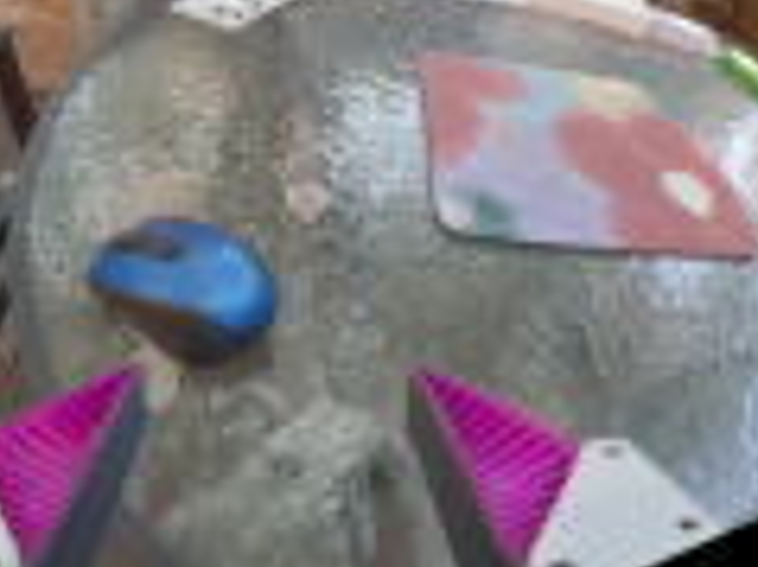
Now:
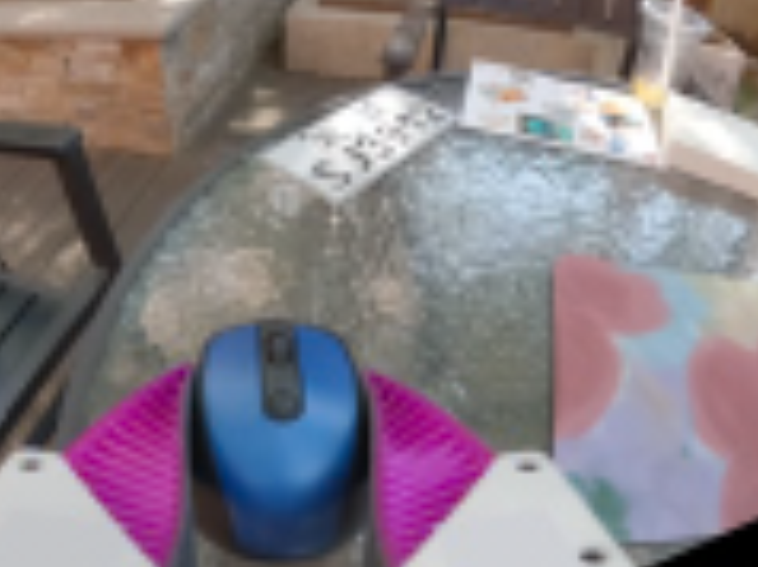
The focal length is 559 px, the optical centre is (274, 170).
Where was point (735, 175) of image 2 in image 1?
[594, 9]
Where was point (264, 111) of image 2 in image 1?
hidden
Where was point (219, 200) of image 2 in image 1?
[138, 37]
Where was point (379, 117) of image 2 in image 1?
out of view
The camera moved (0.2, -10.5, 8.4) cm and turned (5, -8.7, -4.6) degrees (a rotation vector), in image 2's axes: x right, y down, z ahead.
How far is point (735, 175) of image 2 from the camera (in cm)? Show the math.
Same point in image 1: (594, 9)
Lens distortion: too large to triangulate
Estimated depth: about 38.9 cm
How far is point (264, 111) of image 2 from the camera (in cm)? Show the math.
Same point in image 1: hidden, so can't triangulate
Estimated depth: about 202.2 cm
